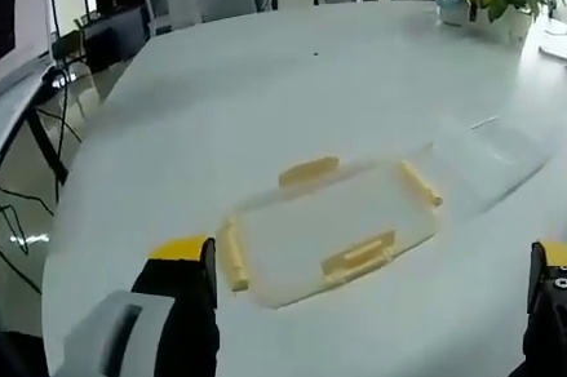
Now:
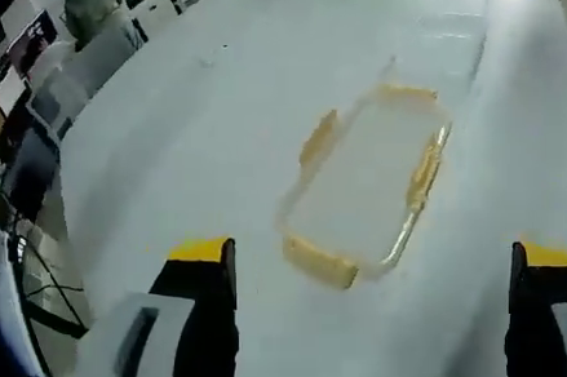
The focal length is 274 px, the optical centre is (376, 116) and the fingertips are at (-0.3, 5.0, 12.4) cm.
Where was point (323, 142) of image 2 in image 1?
[313, 178]
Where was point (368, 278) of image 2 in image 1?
[256, 300]
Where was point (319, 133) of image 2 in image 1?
[314, 167]
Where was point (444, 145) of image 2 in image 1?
[408, 250]
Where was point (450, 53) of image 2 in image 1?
[483, 169]
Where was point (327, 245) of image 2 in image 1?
[249, 254]
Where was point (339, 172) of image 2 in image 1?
[304, 208]
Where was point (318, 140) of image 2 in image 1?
[309, 172]
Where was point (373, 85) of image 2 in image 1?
[395, 157]
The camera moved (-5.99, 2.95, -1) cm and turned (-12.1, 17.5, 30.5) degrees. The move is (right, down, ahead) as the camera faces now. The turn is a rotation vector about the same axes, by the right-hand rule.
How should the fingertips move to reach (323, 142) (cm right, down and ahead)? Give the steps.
In image 1: (313, 178)
Lens distortion: small
Corrected for the turn = (313, 178) rotated by (12.1, -17.5, -30.5) degrees = (253, 172)
Shift in x = 253 - 323 = -70 px
Pixels from centre = 253 - 376 = -123 px
Depth = (focal length × move right - pixels from centre × move ahead) / shift = (274 × (-5.99) - (-123) × (-1)) / (-70) = (-1641.26 - 123) / (-70) = -1764.26 / (-70) = 25.2 cm
Right of the camera = (x - centre x) × depth / focal length = (323 - 376) × 25.2 / 274 = -4.9 cm
Down from the camera = (y - centre y) × depth / focal length = (142 - 116) × 25.2 / 274 = 2.4 cm
Offset = (right, down, depth) - fingertips = (-4.9, 2.4, 25.2) - (-0.3, 5.0, 12.4) = (-4.6, -2.6, 12.8) cm
Between the fingers? no
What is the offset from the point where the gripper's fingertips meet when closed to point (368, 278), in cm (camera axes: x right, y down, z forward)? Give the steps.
In image 1: (256, 300)
Lens distortion: noticeable, but triangulation still works here
Corrected for the turn = (256, 300) rotated by (12.1, -17.5, -30.5) degrees = (272, 299)
Shift in x = 272 - 368 = -96 px
Pixels from centre = 272 - 376 = -104 px
Depth = (focal length × move right - pixels from centre × move ahead) / shift = (274 × (-5.99) - (-104) × (-1)) / (-96) = (-1641.26 - 104) / (-96) = -1745.26 / (-96) = 18.2 cm
Right of the camera ≈ -0.6 cm
Down from the camera ≈ 12.3 cm
Offset = (right, down, depth) - fingertips = (-0.6, 12.3, 18.2) - (-0.3, 5.0, 12.4) = (-0.3, 7.3, 5.8) cm
Between the fingers? no
